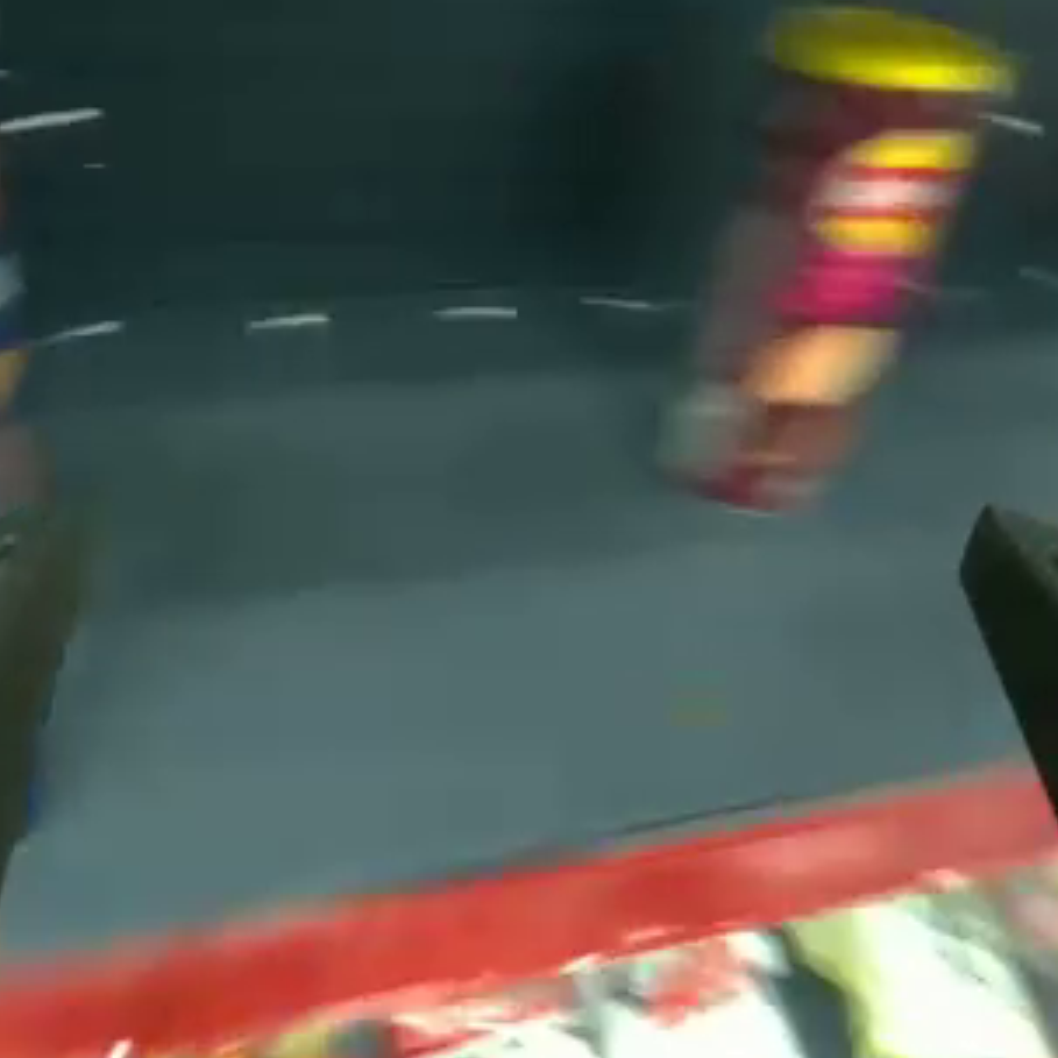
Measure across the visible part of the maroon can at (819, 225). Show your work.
Physical span ≈ 20.8 cm
Endpoints: (703, 489), (912, 17)
Span in the image = √((912 − 703)² + (489 − 17)²) = 516 px
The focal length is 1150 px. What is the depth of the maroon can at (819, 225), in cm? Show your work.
Distance = focal length × physical span ÷ span in the image = 1150 × 20.8 ÷ 516 = 46.4 cm
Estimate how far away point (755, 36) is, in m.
0.53
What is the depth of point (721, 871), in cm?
39.9
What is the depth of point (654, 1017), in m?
0.74
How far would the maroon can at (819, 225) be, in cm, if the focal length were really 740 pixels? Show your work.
Distance = focal length × physical span ÷ span in the image = 740 × 20.8 ÷ 516 = 29.8 cm
